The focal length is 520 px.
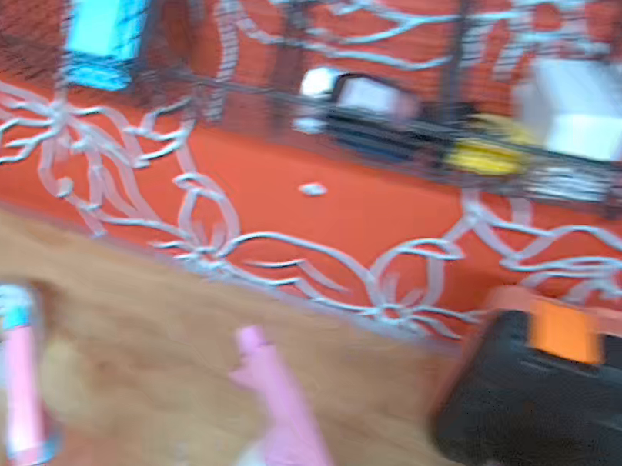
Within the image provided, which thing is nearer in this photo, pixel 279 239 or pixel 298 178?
pixel 298 178

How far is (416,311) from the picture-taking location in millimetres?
633

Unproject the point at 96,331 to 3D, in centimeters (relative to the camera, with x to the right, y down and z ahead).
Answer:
(-24.1, 10.2, 54.9)

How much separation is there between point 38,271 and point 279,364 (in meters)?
0.423

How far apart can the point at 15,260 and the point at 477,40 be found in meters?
0.563

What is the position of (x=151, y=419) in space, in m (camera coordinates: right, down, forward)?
(-0.158, 0.167, 0.491)

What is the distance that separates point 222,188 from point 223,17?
18.9 centimetres

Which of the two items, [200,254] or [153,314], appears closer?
[153,314]

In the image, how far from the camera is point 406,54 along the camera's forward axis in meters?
0.462

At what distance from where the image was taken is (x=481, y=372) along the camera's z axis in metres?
0.413

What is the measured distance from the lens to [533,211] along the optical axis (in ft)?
1.757

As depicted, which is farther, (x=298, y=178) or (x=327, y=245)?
(x=327, y=245)

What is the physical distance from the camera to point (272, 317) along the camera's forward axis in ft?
2.005

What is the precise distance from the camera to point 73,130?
1.955ft

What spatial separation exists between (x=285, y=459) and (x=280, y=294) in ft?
1.043

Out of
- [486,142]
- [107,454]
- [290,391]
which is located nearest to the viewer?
[290,391]

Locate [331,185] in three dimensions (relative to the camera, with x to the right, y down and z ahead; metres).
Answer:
(0.017, -0.049, 0.566)

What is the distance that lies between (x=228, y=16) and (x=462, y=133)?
10.02 inches

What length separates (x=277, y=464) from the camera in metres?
0.335

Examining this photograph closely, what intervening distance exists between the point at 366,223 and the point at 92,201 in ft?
1.170

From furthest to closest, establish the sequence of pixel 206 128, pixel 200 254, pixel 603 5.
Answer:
pixel 200 254, pixel 206 128, pixel 603 5

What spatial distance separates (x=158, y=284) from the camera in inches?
24.33

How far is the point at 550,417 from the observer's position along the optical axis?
0.419 meters
